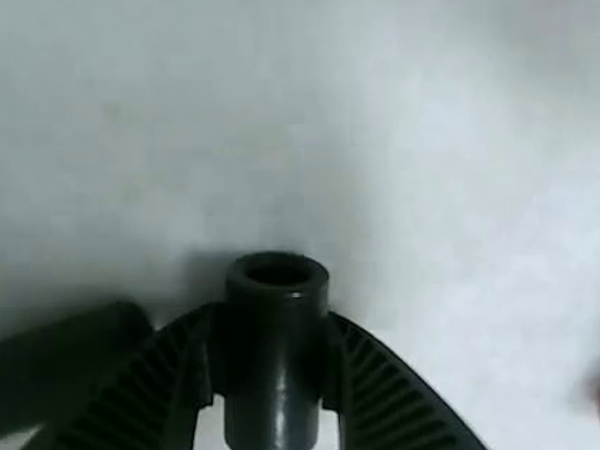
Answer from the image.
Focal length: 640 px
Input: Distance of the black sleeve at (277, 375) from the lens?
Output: Roughly 4.3 inches from the viewpoint.
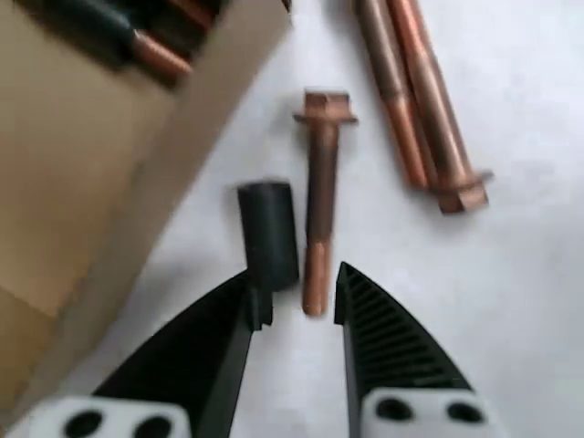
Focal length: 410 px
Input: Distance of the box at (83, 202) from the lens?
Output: Roughly 5.8 inches from the viewpoint.
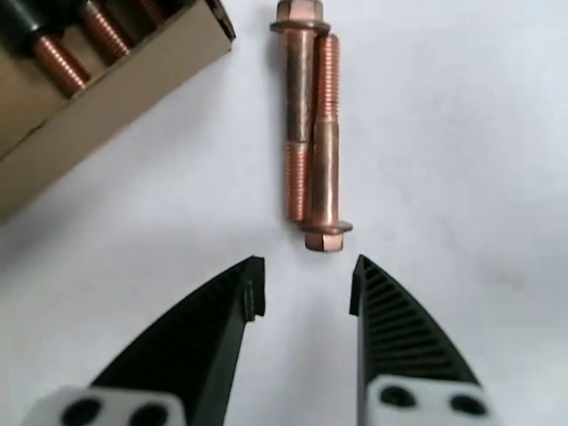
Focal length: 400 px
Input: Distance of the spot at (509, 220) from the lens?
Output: Roughly 6.2 inches from the viewpoint.
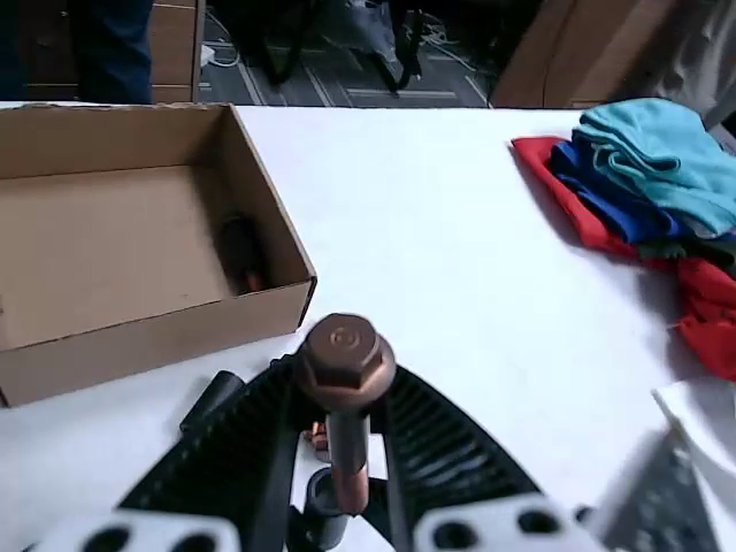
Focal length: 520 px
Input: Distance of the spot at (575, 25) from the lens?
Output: Roughly 68.1 inches from the viewpoint.
